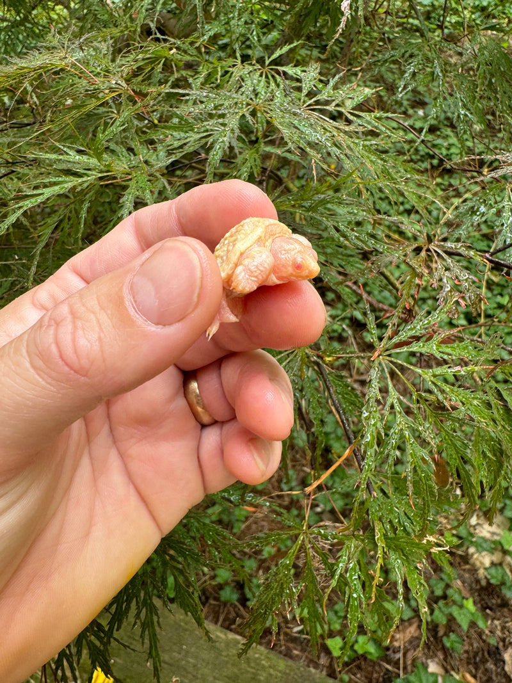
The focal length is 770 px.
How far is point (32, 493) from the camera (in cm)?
18.4
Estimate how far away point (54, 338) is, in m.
0.158
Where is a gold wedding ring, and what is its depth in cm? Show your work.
Position in the image: (196, 400)
Opposite edges: (187, 374), (205, 425)
Size in the image = sqrt((205 - 187)**2 + (425 - 374)**2) = 54 px
True size ~ 1.5 cm
Depth = focal length * true size / size in the image = 770 * 1.5 / 54 = 21.4 cm
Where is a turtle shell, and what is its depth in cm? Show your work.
Position in the image: (246, 241)
Opposite edges: (217, 261), (278, 221)
Size in the image = sqrt((278 - 217)**2 + (261 - 221)**2) = 73 px
True size ~ 1.7 cm
Depth = focal length * true size / size in the image = 770 * 1.7 / 73 = 17.9 cm
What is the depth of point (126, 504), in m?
0.208
